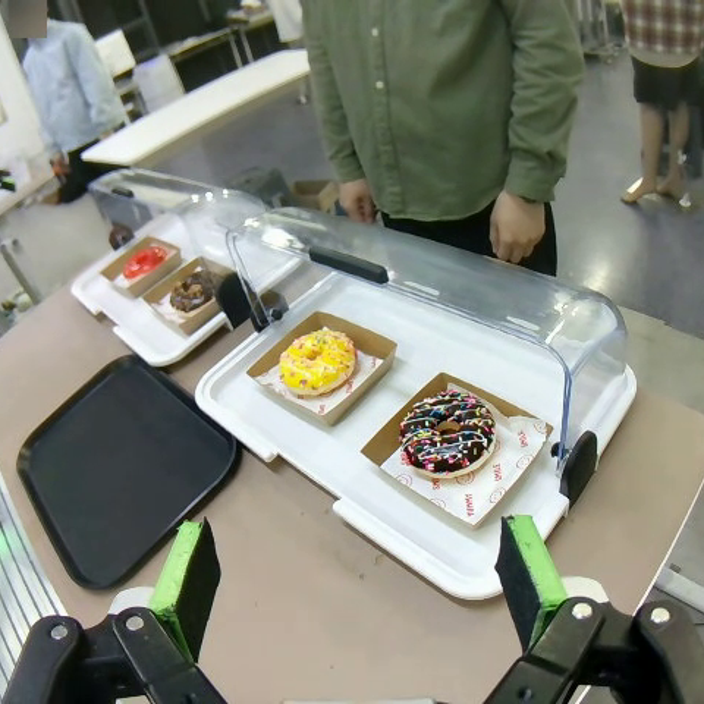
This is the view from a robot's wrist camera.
Tell me the distance from the viewpoint to the dark sprinkled donut located at (446, 433). Measure in mm. A rough figure will do. Just the number.
=> 502
the dark sprinkled donut located at (446, 433), width
Measure in mm. A rough figure will do. Just the number.
=> 93
Give your best guess for how wide the yellow donut located at (317, 363) is. Measure in mm. A rough figure will do. Just the number.
=> 91
Using depth, how far is the black tray located at (128, 458) from the dark sprinkled donut located at (446, 433) (mm)? A rough figure will do. Just the number.
=> 408
From this vantage point, how far off is the yellow donut located at (317, 363) (mm)? A rough figure will do. Just the number.
=> 612
What's the depth to the black tray (mm)? A rough figure will do. Just the number.
=> 614
